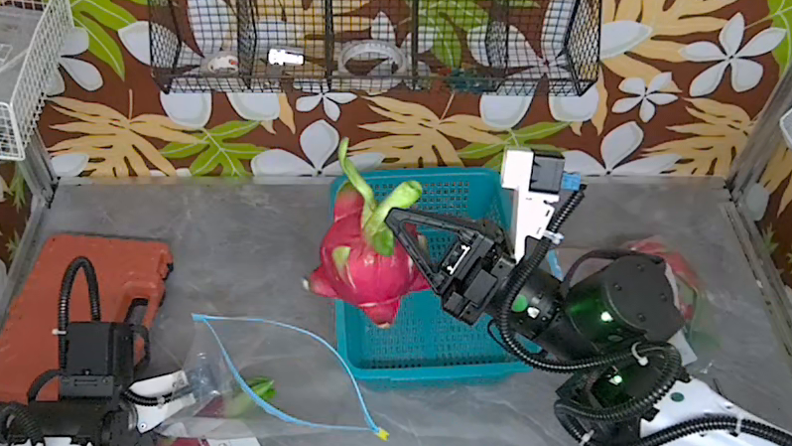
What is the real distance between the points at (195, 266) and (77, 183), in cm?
30.1
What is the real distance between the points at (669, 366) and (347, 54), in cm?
60.3
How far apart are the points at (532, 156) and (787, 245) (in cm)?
78.4
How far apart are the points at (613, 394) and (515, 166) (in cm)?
19.6
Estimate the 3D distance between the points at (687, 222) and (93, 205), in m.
0.970
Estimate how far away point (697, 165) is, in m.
1.246
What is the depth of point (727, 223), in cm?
119.6
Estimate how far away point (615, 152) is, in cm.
122.0
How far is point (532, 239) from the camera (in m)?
0.596
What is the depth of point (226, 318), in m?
1.058
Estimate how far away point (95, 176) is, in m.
1.267
